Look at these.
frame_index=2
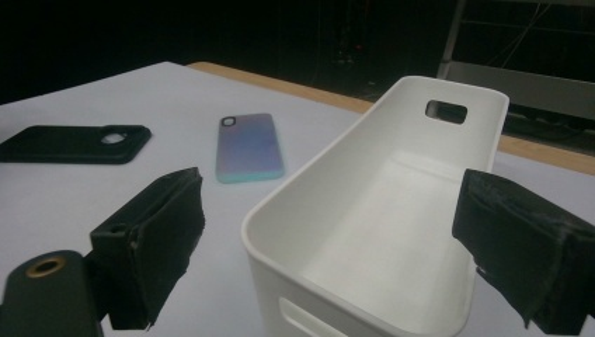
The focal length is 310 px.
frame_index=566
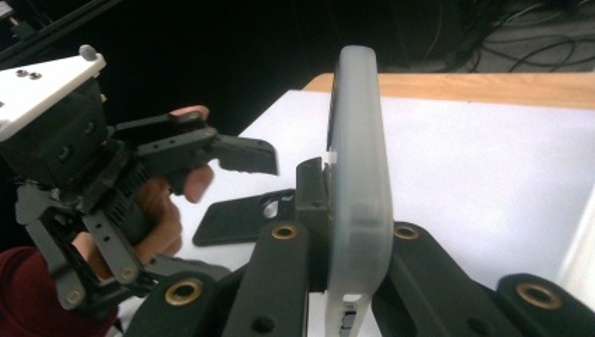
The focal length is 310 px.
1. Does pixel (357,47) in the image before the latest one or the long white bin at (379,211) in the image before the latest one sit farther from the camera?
pixel (357,47) in the image before the latest one
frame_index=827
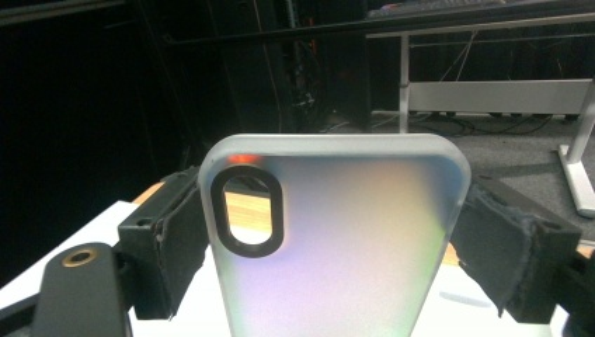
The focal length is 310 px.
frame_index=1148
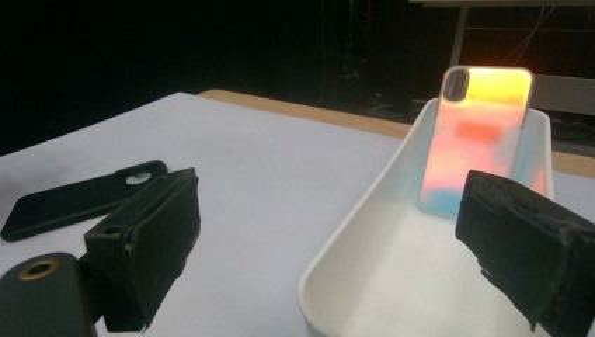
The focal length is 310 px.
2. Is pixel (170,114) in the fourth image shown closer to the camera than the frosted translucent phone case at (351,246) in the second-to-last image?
No
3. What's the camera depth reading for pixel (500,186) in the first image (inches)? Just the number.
3.2
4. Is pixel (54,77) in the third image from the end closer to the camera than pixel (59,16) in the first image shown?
Yes
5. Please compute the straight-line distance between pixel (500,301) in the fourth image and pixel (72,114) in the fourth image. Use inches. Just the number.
49.7
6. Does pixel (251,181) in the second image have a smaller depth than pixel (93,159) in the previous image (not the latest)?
Yes
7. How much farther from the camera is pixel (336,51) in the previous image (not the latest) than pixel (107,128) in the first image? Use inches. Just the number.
55.5
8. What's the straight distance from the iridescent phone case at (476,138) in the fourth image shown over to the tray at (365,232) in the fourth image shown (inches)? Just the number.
6.7
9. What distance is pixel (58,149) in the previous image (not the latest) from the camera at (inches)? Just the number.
41.8
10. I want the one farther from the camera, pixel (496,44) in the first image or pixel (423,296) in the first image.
pixel (496,44) in the first image
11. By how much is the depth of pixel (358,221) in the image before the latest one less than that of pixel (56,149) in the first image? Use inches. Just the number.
11.0
